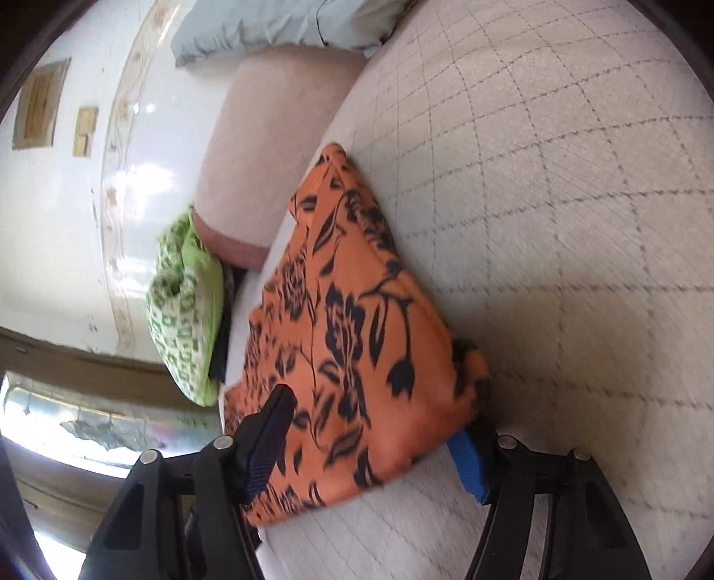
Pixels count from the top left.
The z-distance from the camera to the point at column 396, row 135 is 207 millimeters.
The camera sees the point at column 537, row 240 at a depth of 98 millimeters.
Measured from the camera, the point at column 216, row 433 is 1087 millimeters away.
The camera's distance to the point at column 224, row 323 comes out to 677 millimeters.
The point at column 505, row 453 appears at a camera distance of 68 millimeters.
Between the point at column 396, row 248 and the point at column 437, row 501, the greater distance from the camera belongs to the point at column 396, row 248.
